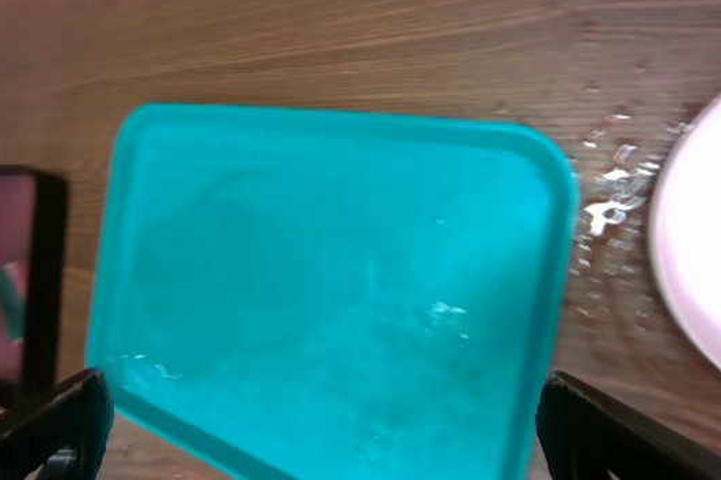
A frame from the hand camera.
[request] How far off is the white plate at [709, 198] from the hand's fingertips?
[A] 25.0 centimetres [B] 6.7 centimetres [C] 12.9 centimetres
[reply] [A] 25.0 centimetres
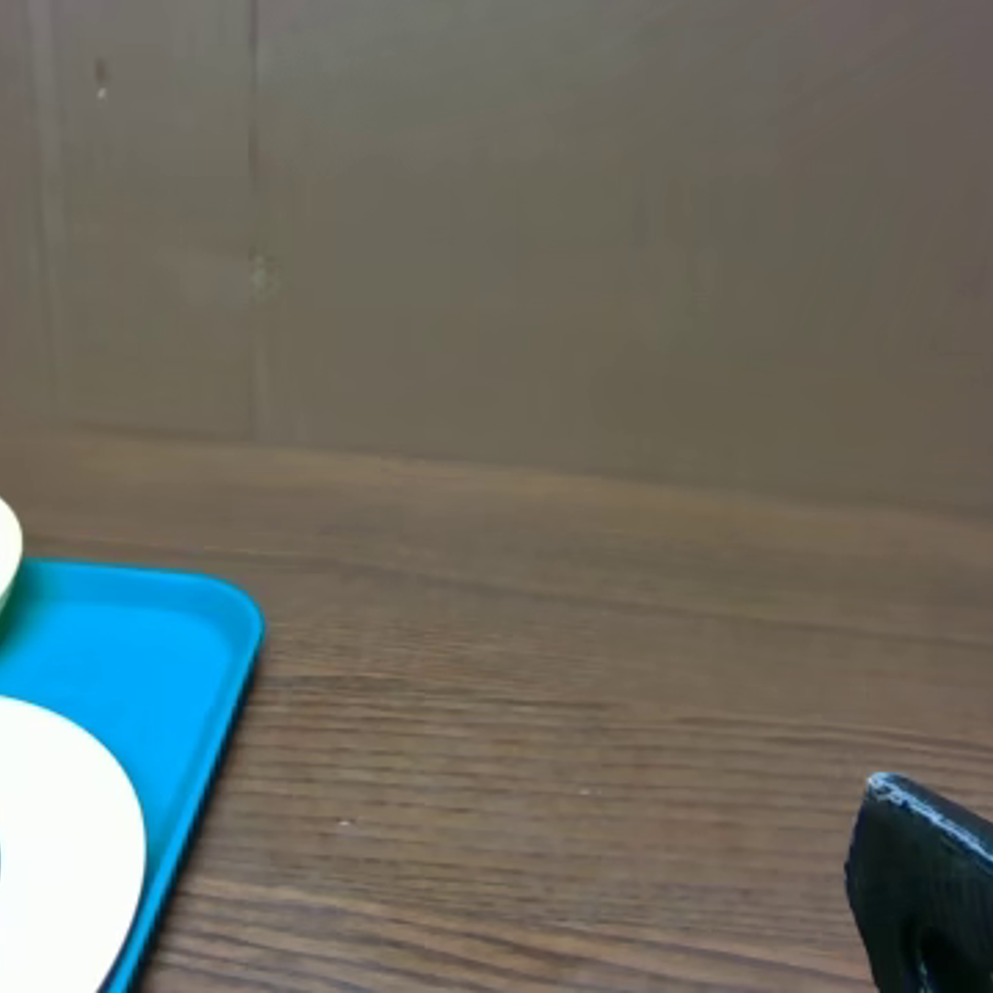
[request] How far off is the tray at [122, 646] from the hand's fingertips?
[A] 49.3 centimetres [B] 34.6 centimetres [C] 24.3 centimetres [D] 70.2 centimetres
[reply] [B] 34.6 centimetres
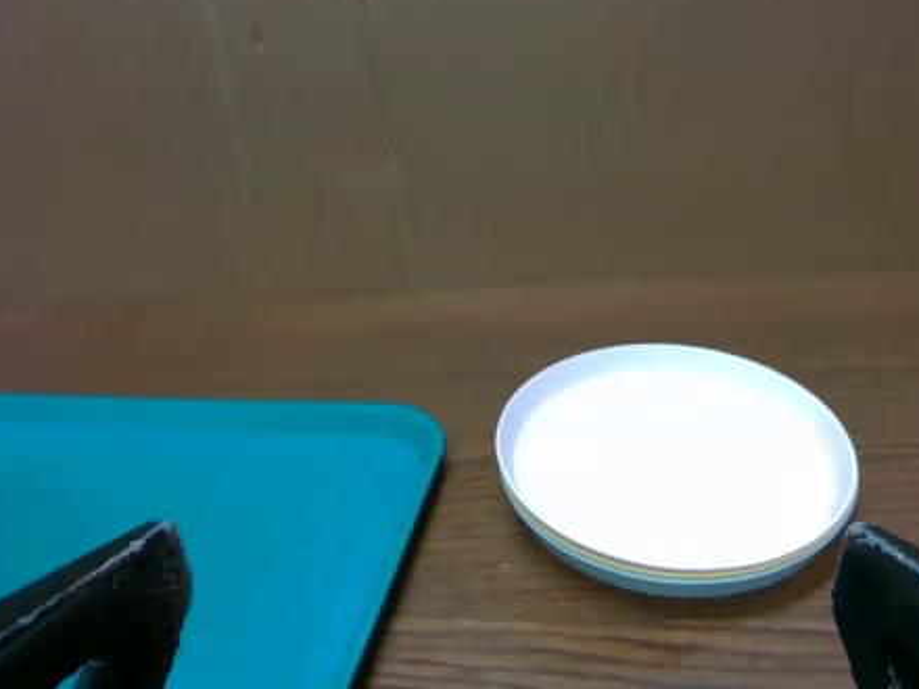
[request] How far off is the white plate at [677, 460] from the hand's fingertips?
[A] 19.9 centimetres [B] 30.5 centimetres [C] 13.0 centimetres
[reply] [B] 30.5 centimetres
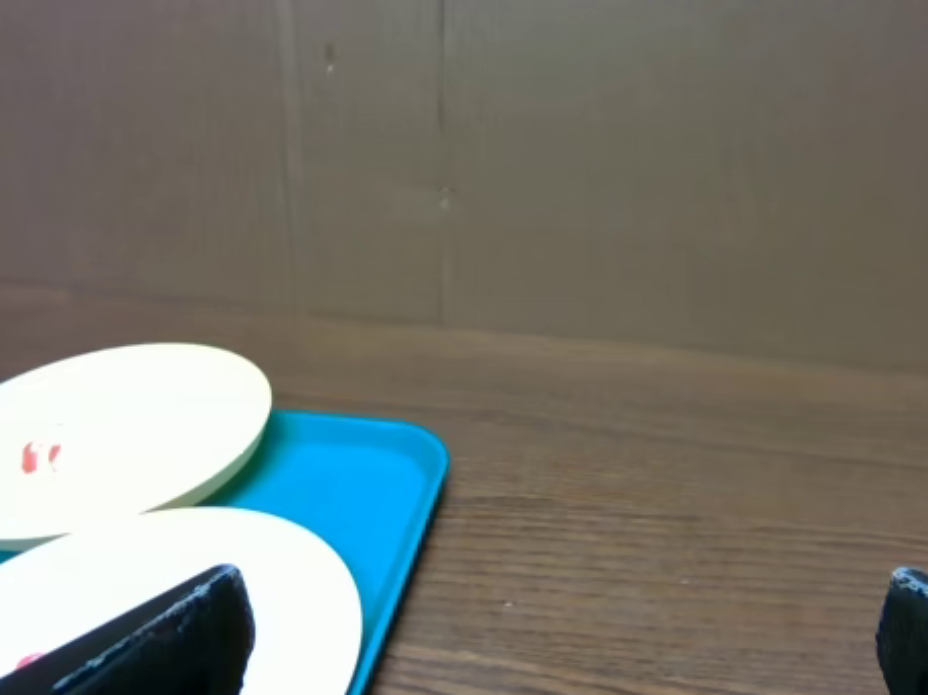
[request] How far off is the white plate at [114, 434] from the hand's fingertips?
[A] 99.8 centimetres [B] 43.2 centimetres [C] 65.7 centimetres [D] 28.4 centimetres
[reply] [B] 43.2 centimetres
